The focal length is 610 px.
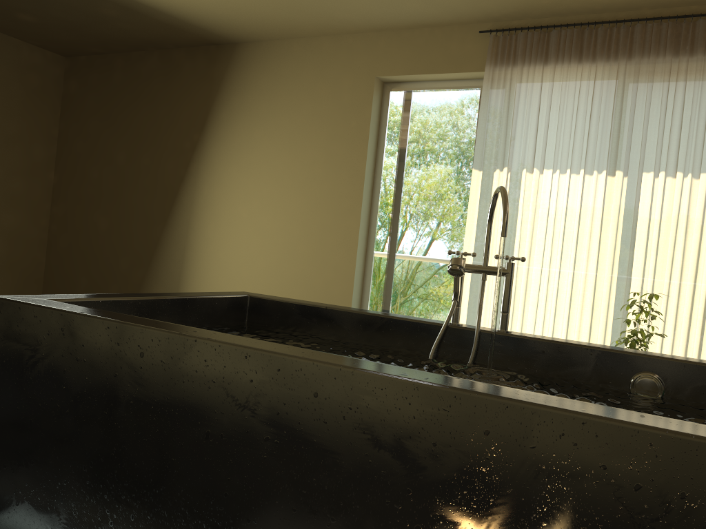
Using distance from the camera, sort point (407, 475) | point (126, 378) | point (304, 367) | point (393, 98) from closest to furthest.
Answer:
point (407, 475)
point (304, 367)
point (126, 378)
point (393, 98)

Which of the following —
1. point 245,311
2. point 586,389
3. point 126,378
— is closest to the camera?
point 126,378

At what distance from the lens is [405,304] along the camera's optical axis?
15.3 ft

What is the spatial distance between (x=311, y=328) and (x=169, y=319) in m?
0.52

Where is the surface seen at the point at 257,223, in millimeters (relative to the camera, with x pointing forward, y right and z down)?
(5111, -798, -265)

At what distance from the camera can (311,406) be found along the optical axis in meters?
1.13

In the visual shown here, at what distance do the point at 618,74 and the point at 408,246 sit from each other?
1.84 meters

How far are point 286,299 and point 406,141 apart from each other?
2.68 metres

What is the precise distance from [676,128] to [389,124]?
6.60 feet

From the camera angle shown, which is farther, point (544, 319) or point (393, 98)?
point (393, 98)

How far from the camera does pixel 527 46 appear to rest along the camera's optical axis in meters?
4.11

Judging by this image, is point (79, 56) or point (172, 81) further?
point (79, 56)

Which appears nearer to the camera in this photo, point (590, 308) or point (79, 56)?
point (590, 308)

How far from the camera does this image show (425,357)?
6.57 feet

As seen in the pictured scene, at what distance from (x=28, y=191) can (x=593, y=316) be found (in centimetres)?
533

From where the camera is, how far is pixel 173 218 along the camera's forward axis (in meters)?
5.53

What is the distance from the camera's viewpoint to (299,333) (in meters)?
2.27

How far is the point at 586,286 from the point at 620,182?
2.26 feet

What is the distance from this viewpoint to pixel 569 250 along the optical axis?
3.93 m

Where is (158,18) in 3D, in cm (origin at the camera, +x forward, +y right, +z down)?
(487, -155, -189)

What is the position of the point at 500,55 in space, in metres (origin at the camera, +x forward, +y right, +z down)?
(4.20, 1.02, -1.37)

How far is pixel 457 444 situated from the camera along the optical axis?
1.00 meters

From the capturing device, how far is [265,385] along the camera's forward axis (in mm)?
1180
